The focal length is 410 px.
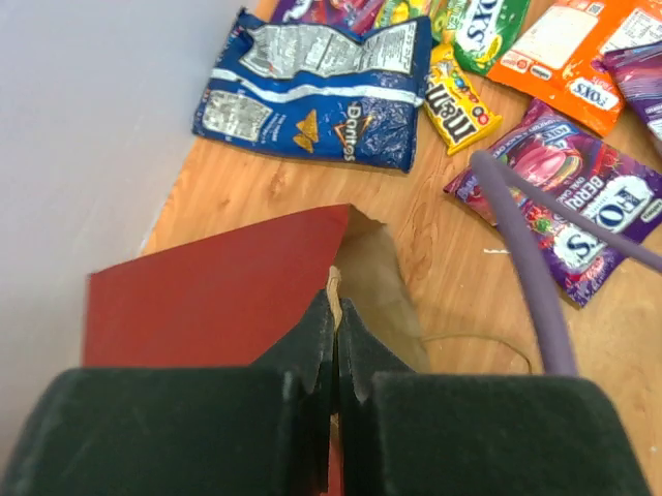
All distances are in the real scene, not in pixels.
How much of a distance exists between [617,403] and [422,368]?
15.8 centimetres

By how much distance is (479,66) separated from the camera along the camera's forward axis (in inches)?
17.65

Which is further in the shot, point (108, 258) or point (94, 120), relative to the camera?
point (108, 258)

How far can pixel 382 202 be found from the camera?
441 millimetres

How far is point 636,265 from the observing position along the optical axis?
351 mm

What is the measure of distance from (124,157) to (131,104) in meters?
0.06

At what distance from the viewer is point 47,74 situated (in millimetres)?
369

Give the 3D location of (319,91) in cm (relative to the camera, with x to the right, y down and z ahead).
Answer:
(-2.0, -17.8, 44.7)

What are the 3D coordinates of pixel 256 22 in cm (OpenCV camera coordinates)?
(-10.4, -29.4, 51.3)

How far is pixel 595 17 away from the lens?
40.2 centimetres

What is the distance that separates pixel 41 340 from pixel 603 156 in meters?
0.59

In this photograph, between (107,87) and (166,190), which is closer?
(107,87)

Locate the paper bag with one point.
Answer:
(217, 300)

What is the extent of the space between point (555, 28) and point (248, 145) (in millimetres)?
361

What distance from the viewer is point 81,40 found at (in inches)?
15.33

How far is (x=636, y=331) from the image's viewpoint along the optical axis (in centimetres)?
33.7

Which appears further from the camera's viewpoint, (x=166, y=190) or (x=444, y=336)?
(x=166, y=190)

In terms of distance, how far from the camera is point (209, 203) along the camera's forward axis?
1.671 ft
